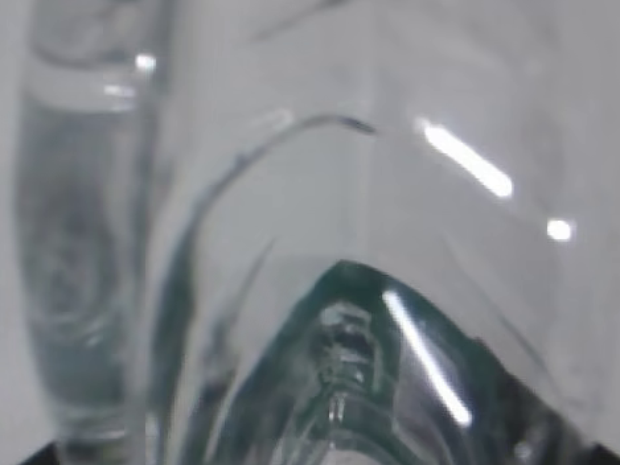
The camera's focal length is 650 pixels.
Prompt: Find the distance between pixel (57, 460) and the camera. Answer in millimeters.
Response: 80

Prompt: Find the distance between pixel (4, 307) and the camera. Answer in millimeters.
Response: 283

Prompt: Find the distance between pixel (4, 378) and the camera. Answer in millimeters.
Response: 294

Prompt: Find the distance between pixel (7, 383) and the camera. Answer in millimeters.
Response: 297

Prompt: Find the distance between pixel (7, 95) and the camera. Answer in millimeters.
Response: 257

